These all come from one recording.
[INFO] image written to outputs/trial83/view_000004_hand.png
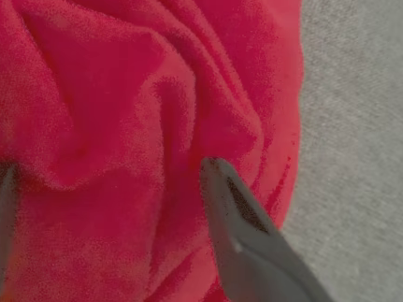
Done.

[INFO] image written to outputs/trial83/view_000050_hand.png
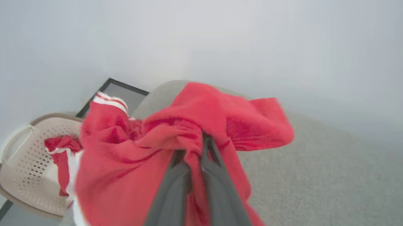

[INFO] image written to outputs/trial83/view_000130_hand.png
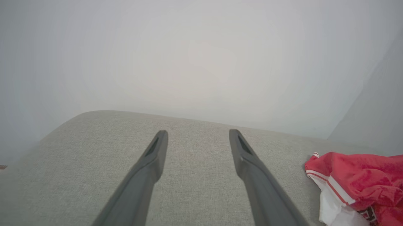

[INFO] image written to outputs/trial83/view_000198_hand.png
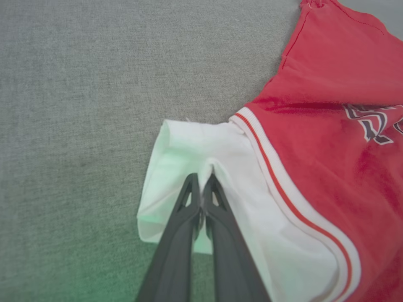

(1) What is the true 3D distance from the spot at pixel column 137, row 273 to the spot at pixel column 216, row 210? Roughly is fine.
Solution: Around 6 centimetres.
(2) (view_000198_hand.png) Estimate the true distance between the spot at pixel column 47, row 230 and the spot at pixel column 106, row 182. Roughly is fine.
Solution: Around 4 centimetres.
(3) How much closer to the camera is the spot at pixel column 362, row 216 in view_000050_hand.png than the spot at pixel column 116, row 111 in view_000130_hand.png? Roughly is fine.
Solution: 22 centimetres.
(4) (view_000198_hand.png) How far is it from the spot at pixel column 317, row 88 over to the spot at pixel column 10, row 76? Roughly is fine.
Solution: Around 22 centimetres.
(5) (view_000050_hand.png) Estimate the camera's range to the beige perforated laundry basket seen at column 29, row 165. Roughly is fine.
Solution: Around 53 centimetres.
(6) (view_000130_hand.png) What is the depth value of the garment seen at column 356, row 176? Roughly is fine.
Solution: Around 23 centimetres.
